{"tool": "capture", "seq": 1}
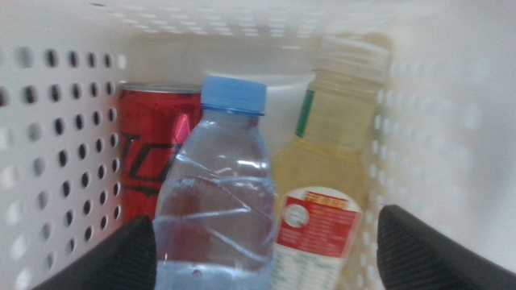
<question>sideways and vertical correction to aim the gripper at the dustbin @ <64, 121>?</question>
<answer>Left by 107 millimeters, then up by 14 millimeters.</answer>
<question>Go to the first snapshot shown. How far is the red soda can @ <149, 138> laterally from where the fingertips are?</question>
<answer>Left by 72 millimeters.</answer>
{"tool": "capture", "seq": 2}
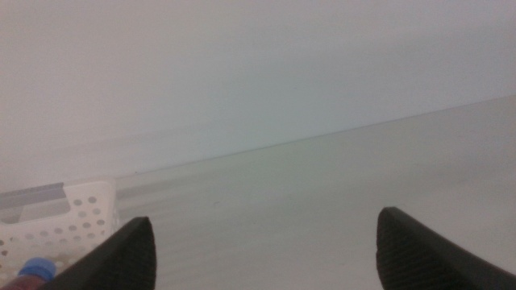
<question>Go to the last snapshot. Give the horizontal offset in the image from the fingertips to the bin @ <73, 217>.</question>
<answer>Left by 212 millimeters.</answer>
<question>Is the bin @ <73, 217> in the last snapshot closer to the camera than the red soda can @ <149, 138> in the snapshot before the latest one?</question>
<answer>No.</answer>
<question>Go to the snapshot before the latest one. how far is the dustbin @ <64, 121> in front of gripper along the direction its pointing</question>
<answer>87 millimeters.</answer>
